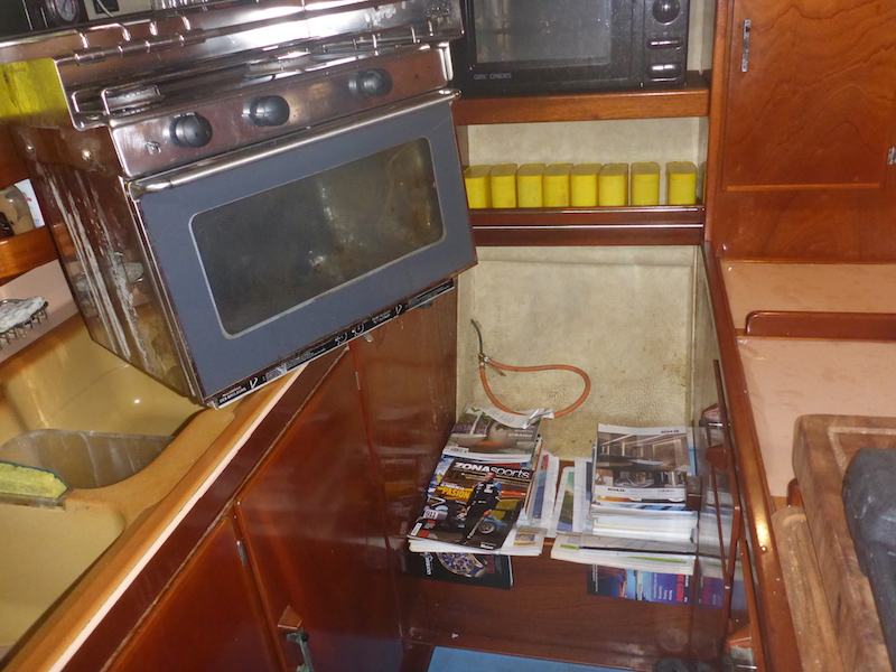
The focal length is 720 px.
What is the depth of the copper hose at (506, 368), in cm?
194.0
